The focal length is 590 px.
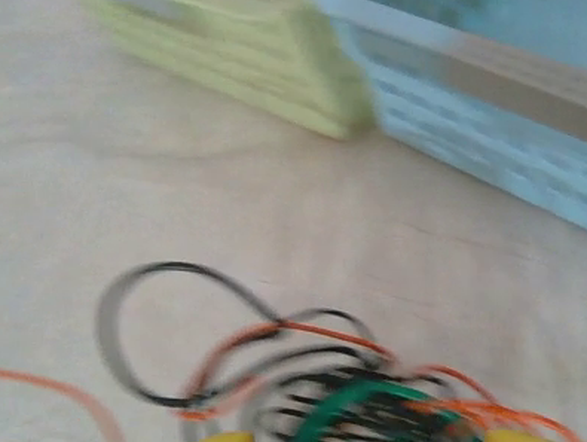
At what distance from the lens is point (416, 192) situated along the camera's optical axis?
247mm

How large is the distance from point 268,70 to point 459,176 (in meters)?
0.095

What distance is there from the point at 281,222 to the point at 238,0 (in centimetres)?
9.3

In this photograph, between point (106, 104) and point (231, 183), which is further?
point (106, 104)

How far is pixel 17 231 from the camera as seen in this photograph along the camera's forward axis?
0.319 m

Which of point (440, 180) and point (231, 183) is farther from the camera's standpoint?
point (231, 183)

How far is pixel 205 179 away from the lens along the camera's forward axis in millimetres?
294

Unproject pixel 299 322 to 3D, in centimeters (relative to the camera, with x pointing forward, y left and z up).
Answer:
(23.1, -0.3, -4.0)

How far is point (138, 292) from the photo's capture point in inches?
10.55

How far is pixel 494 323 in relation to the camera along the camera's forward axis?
0.203 meters

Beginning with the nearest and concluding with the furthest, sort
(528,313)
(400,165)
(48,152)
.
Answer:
(528,313) < (400,165) < (48,152)

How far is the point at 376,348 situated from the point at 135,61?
250 mm

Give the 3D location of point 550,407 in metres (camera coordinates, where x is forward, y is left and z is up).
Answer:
(0.180, -0.084, -0.061)

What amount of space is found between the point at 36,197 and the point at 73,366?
11.4 cm

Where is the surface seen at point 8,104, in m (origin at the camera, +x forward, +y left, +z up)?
(0.393, 0.179, 0.073)

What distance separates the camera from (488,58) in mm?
160

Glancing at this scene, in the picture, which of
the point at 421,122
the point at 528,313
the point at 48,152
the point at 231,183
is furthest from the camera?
the point at 48,152

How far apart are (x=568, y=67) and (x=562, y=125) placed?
1.5cm

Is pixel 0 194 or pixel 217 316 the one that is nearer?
pixel 217 316

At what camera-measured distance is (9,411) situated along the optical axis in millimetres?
255

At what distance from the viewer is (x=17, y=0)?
1.555 ft

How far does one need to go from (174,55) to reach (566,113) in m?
0.227

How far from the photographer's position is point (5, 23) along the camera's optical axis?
45.9cm
